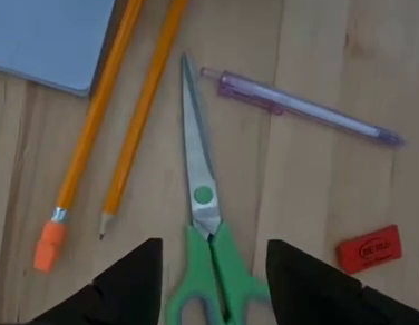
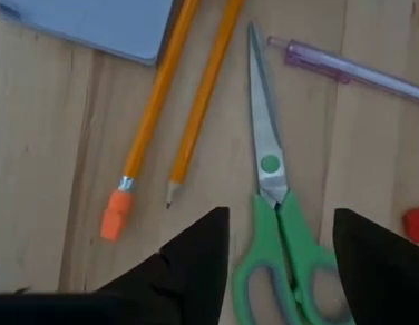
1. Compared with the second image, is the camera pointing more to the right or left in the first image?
right
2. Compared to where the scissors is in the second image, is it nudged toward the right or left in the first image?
left
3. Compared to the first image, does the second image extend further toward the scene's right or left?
left
